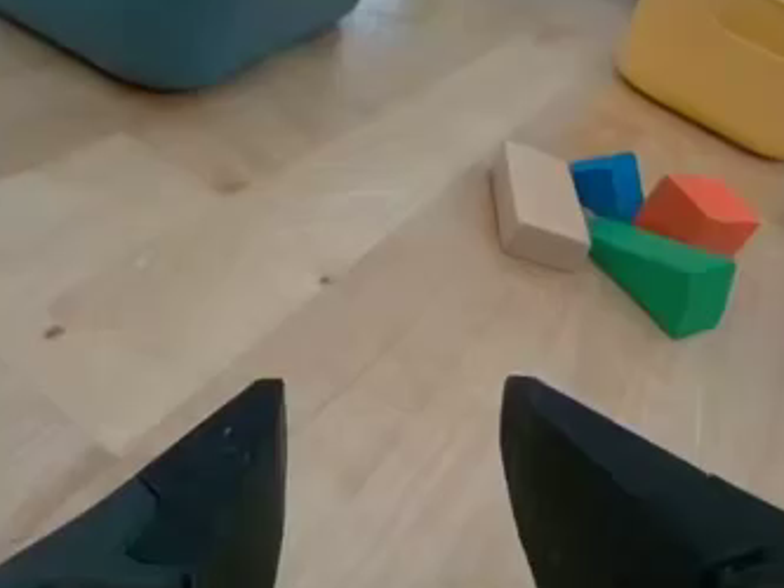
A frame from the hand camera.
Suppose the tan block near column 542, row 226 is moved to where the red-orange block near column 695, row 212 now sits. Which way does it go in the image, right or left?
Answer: right
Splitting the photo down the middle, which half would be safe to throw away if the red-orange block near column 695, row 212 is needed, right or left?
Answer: left
